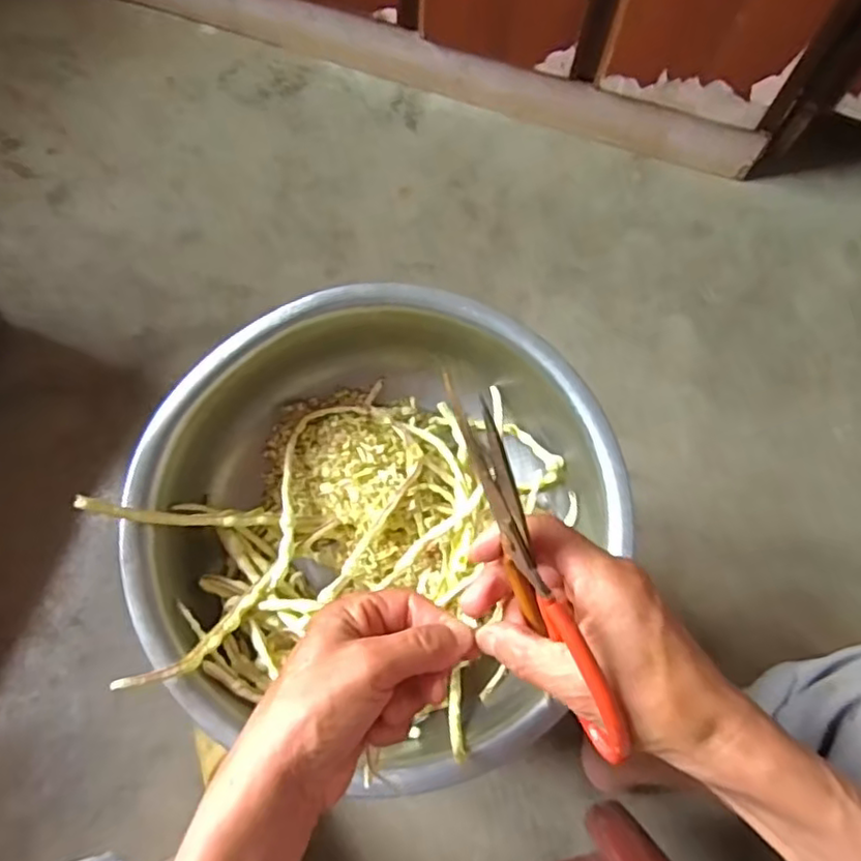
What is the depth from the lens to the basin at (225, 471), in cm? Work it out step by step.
Edge pixels: (117, 538), (633, 538)
Physical size across the view ≈ 38.4 cm
Size in the image = 633 − 117 = 516 px
Focal length ≈ 660 px
Distance = focal length × physical size / size in the image = 660 × 38.4 / 516 = 49.1 cm
